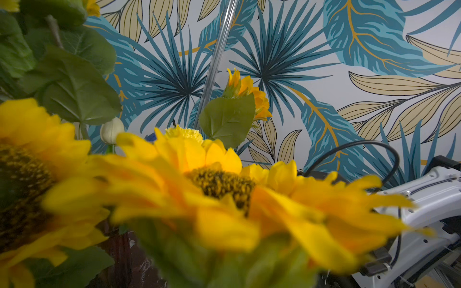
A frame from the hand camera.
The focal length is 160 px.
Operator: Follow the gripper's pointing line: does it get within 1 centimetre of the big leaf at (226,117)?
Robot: no
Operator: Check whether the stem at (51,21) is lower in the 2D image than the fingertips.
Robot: no
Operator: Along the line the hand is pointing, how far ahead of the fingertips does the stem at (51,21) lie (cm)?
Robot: roughly 11.9 centimetres
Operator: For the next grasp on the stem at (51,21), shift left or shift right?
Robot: left
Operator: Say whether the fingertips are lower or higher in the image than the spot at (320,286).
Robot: higher
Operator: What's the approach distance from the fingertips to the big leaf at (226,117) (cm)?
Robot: roughly 14.4 centimetres
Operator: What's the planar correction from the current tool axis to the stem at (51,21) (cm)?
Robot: 16.6 centimetres to the left / 11.5 centimetres up
